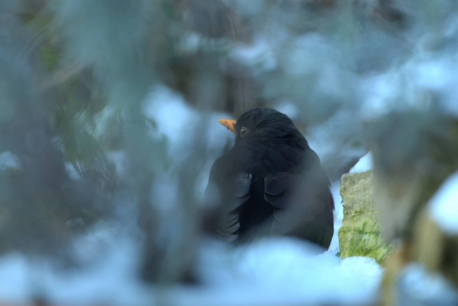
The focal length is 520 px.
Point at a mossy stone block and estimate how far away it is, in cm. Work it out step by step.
Pixel: (360, 219)
Opposite edges: (353, 173), (367, 256)
Size in pixels = √((367 − 353)² + (256 − 173)²) = 84 px
Actual size ≈ 8.5 cm
Distance from the camera = focal length × actual size / size in pixels = 520 × 8.5 / 84 = 52.6 cm
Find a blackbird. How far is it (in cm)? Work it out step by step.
Pixel: (269, 182)
Opposite edges: (231, 119), (326, 248)
Size in pixels = √((326 − 231)² + (248 − 119)²) = 160 px
Actual size ≈ 16.9 cm
Distance from the camera = focal length × actual size / size in pixels = 520 × 16.9 / 160 = 54.9 cm
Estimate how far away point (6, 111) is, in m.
0.37
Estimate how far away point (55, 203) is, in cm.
39.3
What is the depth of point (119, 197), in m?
0.39
